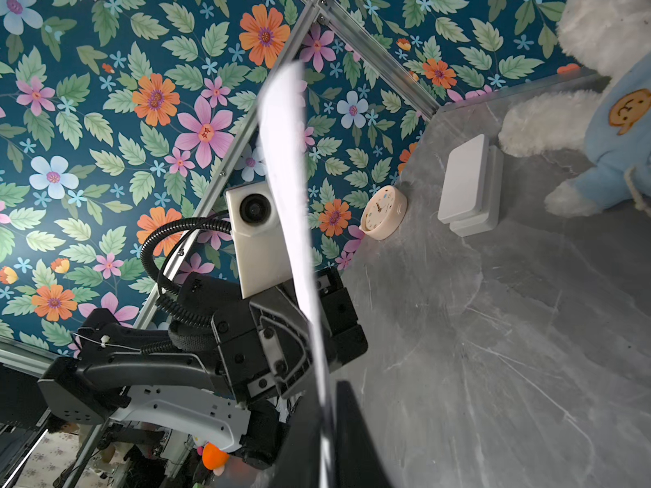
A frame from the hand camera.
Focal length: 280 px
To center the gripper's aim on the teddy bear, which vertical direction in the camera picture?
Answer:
Shift up, then it points at the teddy bear.
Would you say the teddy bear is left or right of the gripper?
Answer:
Right, no doubt.
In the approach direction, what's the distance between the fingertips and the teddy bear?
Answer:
It's 19.4 centimeters.
